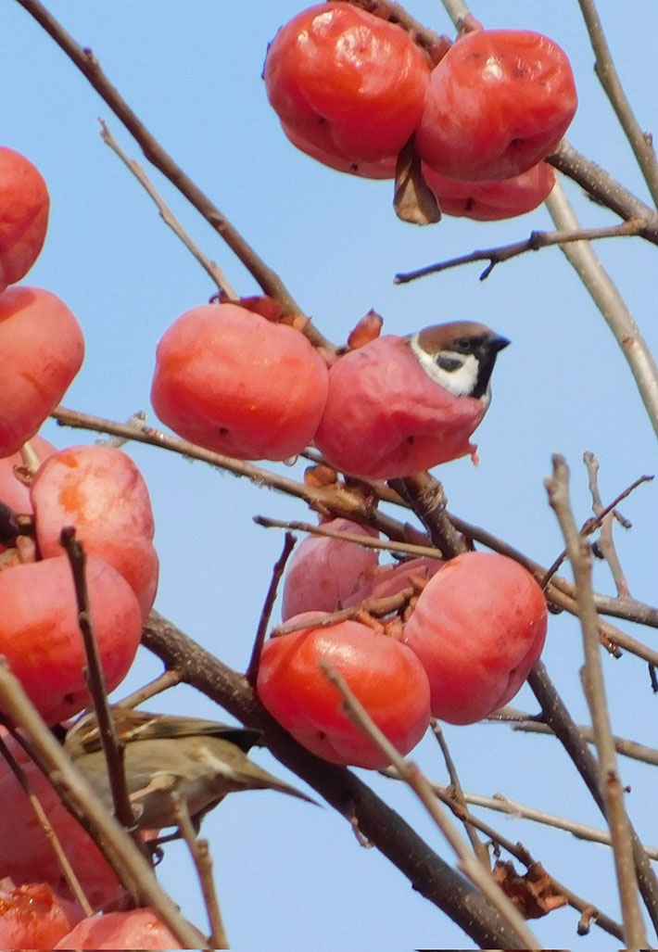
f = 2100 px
Q1. Depth of the bare branch at column 523, row 247 from the viewer? Report lengths in centimetres.
A1. I'd estimate 82.5 centimetres.

Q2. For this image, determine the depth of the small brown bird at column 172, row 763. Report lengths in centimetres.
A2. The small brown bird at column 172, row 763 sits about 91.2 centimetres away.

Q3. What's the camera depth reading for the red persimmon at column 238, row 384? Report lengths in centimetres.
A3. 75.7 centimetres, roughly.

Q4. Check whether the distance from the camera to the surface at column 458, row 367 exceeds 100 centimetres. Reply YES or NO.
A4. NO.

Q5. At what distance from the camera does the surface at column 29, row 559 appear? Report lengths in centimetres.
A5. The depth is 74.6 centimetres.

Q6. the surface at column 461, row 371 further than 36 centimetres from cam
Reply YES or NO.
A6. YES.

Q7. If I drew a straight line from the bare branch at column 523, row 247 to the red persimmon at column 238, row 384, how long would it be? Report lengths in centimetres.
A7. It's about 14.0 centimetres.

